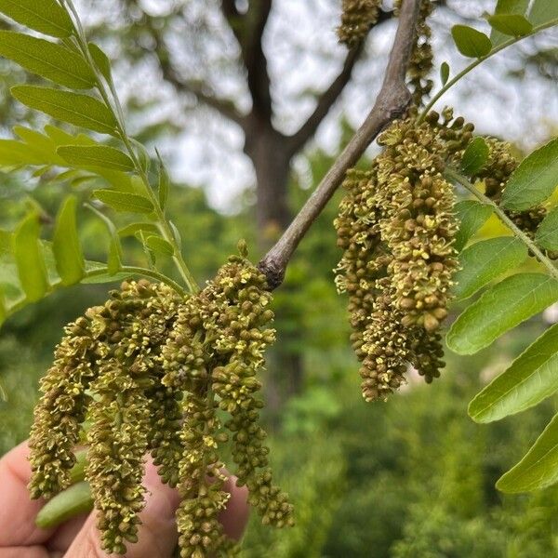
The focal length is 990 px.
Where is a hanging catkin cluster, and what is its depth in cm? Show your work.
Position in the image: (161, 405)
Endpoints: (108, 550), (233, 257)
Size in the image = √((233 - 108)² + (550 - 257)²) = 319 px
True size ≈ 7.0 cm
Depth = focal length · true size / size in the image = 990 · 7.0 / 319 = 21.7 cm
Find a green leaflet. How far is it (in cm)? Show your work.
Position in the image: (68, 107)
Endpoints: (11, 88), (116, 124)
Size in the image = √((116 - 11)² + (124 - 88)²) = 111 px
True size ≈ 2.6 cm
Depth = focal length · true size / size in the image = 990 · 2.6 / 111 = 23.2 cm
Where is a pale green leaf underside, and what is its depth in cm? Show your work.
Position in the image: (68, 245)
Endpoints: (66, 198), (70, 284)
Size in the image = √((70 - 66)² + (284 - 198)²) = 86 px
True size ≈ 1.8 cm
Depth = focal length · true size / size in the image = 990 · 1.8 / 86 = 20.7 cm
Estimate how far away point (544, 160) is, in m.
0.227
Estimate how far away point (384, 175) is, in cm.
22.1
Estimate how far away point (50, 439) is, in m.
0.222
